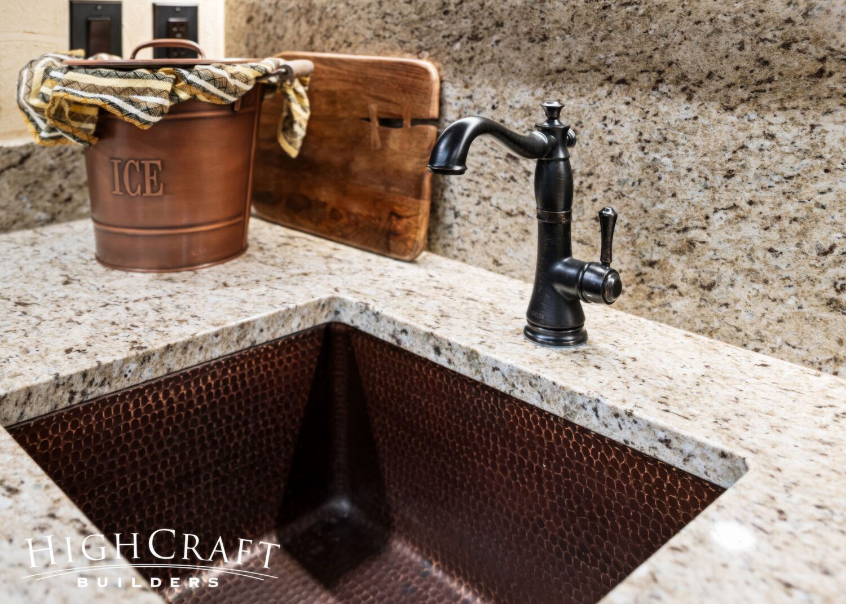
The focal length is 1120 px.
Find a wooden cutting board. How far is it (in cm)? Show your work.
Position in the image: (355, 154)
Endpoints: (328, 237), (387, 57)
Apparent span = √((387 - 328)² + (237 - 57)²) = 189 px
True span ≈ 26.0 cm
Depth = focal length · true span / apparent span = 1120 · 26.0 / 189 = 154.1 cm
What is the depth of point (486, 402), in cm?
125.0
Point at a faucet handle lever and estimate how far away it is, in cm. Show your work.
Position in the image: (607, 233)
Endpoints: (606, 267), (607, 206)
Apparent span = √((607 - 606)² + (267 - 206)²) = 61 px
True span ≈ 6.6 cm
Depth = focal length · true span / apparent span = 1120 · 6.6 / 61 = 121.2 cm
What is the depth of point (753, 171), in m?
1.238
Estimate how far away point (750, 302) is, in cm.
127.3
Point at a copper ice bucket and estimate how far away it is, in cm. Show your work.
Position in the image: (175, 180)
Endpoints: (128, 270), (238, 60)
Apparent span = √((238 - 128)² + (270 - 60)²) = 237 px
True span ≈ 30.0 cm
Depth = focal length · true span / apparent span = 1120 · 30.0 / 237 = 141.8 cm
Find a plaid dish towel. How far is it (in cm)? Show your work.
Position in the image: (144, 96)
Endpoints: (17, 96), (306, 96)
Apparent span = 306 - 17 = 289 px
True span ≈ 34.4 cm
Depth = focal length · true span / apparent span = 1120 · 34.4 / 289 = 133.3 cm
